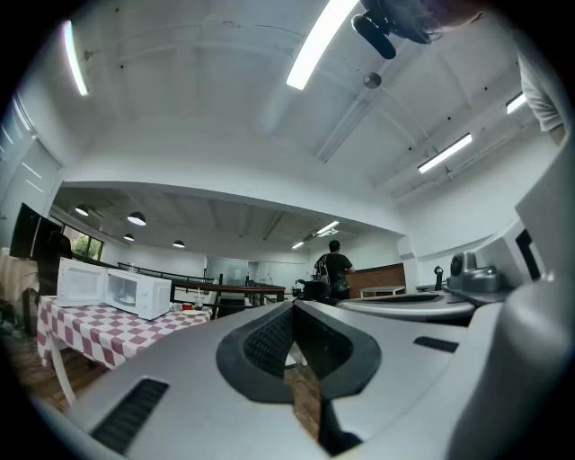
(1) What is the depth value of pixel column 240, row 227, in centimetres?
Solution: 505.8
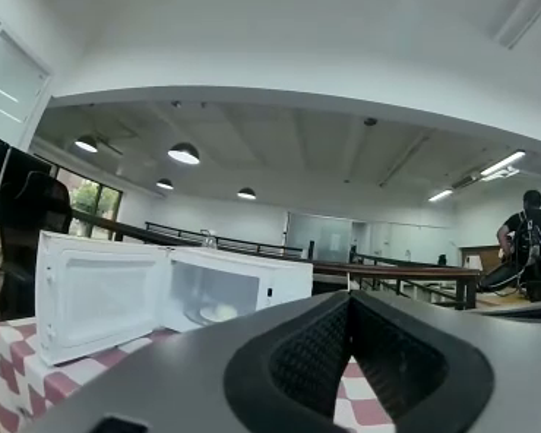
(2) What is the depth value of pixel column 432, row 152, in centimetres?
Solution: 323.4
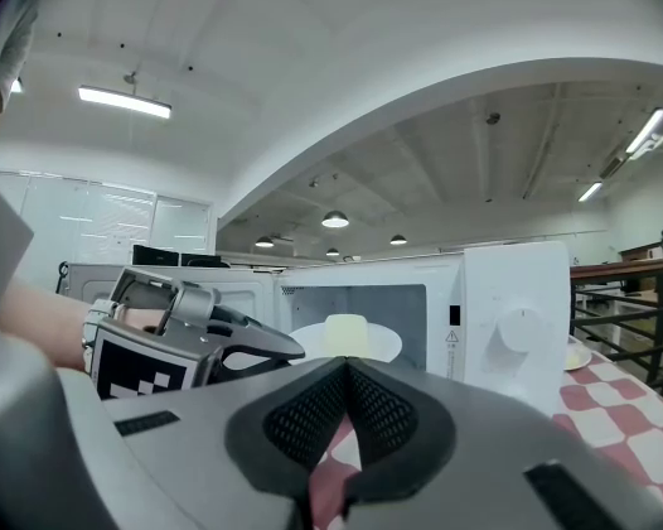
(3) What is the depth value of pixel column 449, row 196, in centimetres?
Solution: 384.6
